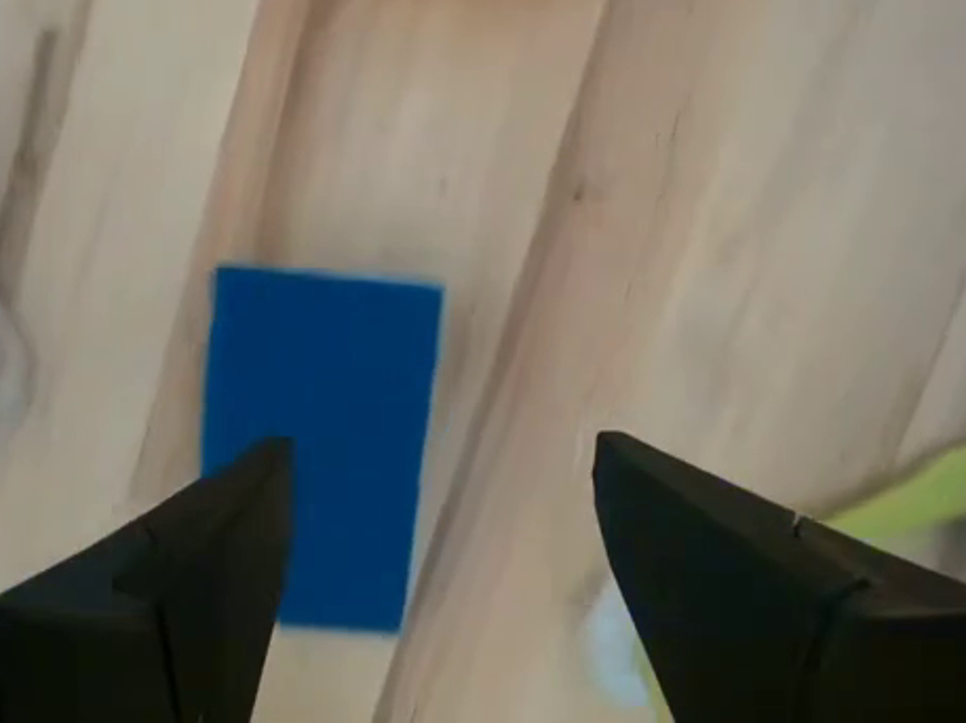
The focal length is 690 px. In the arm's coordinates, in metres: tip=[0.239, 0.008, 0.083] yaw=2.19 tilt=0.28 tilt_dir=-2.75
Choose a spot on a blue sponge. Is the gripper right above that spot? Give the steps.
Blue sponge: at (323, 342)
Where the gripper would land: (405, 395)
Gap right in the picture ≈ -0.023 m
Gap up in the picture ≈ 0.015 m
Picture right, in the arm's axes = (cos(yaw), sin(yaw)) = (cos(2.19), sin(2.19)) = (-0.580, 0.814)
Picture up, in the arm's axes = (-sin(yaw), cos(yaw)) = (-0.814, -0.580)
Move = gap right * picture right + gap up * picture up = -0.023 * (-0.580, 0.814) + 0.015 * (-0.814, -0.580) = (0.001, -0.027) m
Target = tip + move = (0.239, 0.008) + (0.001, -0.027) = (0.240, -0.019) m
Length of the move = sqrt(0.001^2 + (-0.027)^2) = 0.027 m
Lined up (within 0.02 m)? 0.027 >= 0.02, so no
